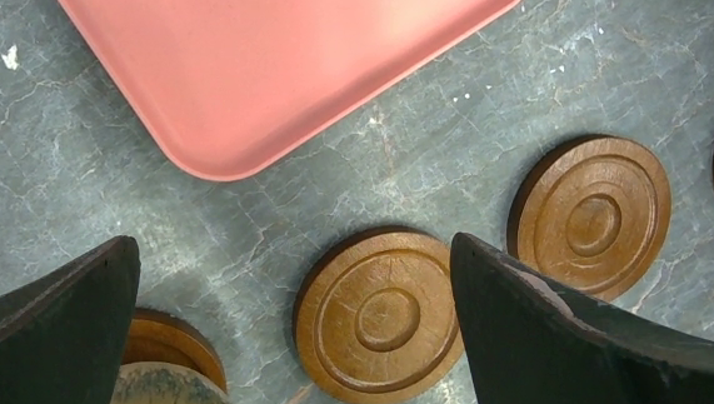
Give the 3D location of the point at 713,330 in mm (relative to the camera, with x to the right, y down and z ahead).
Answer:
(255, 92, 421)

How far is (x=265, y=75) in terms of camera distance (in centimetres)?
26.2

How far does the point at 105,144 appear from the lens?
248mm

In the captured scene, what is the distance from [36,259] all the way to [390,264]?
0.604 ft

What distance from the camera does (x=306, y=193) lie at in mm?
289

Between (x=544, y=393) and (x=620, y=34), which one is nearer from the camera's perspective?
(x=544, y=393)

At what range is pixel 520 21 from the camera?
0.993 ft

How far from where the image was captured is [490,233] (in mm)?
334

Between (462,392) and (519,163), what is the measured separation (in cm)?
15.1

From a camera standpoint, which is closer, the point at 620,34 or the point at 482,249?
the point at 482,249

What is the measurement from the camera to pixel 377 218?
30.7 cm

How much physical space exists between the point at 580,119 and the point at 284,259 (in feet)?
0.634

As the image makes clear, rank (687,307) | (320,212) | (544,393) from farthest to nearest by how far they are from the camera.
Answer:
(687,307) > (320,212) > (544,393)

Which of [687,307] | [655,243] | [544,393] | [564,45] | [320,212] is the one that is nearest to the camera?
[544,393]

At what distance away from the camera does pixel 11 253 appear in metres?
0.247

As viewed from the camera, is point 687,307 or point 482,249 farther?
point 687,307

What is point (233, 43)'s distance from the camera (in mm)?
253

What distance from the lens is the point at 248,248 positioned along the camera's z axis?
286mm

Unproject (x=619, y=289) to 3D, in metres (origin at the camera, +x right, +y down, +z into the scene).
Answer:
(0.165, 0.055, 0.364)

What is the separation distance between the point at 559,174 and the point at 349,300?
142mm

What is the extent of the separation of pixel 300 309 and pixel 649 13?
0.264m

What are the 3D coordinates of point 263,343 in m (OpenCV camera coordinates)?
(-0.054, 0.080, 0.305)

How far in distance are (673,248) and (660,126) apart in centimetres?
8.7
